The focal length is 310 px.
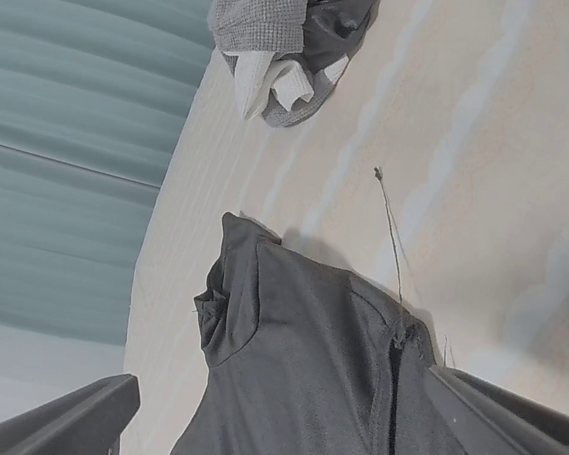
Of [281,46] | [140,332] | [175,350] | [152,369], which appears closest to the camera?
[281,46]

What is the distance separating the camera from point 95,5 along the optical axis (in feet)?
3.497

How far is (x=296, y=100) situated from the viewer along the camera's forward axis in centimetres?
27.4

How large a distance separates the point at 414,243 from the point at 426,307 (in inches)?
1.30

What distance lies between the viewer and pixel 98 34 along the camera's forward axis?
114.1 cm

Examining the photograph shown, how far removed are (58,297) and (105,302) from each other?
0.347m

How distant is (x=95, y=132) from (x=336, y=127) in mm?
1576

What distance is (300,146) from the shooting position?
281mm

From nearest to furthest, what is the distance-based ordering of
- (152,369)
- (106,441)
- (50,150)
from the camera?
(106,441) < (152,369) < (50,150)

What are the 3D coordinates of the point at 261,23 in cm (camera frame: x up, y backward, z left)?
(14.8, -20.3, 1.6)

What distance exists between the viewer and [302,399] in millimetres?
191

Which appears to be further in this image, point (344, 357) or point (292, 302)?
point (292, 302)

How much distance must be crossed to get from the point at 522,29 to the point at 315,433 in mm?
246

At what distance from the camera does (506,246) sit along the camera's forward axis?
112mm

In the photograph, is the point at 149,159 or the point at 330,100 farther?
the point at 149,159

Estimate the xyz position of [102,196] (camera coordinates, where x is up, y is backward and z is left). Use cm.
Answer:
(17.2, -160.4, 102.3)

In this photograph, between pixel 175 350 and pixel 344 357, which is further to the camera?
pixel 175 350

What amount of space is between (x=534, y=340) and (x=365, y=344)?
8.4cm

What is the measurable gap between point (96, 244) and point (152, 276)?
45.04 inches

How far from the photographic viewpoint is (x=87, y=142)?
55.46 inches

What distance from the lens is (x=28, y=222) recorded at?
5.056 ft

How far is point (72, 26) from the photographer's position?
108.2 cm

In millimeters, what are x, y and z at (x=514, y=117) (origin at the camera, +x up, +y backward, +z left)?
(48, -116, -102)
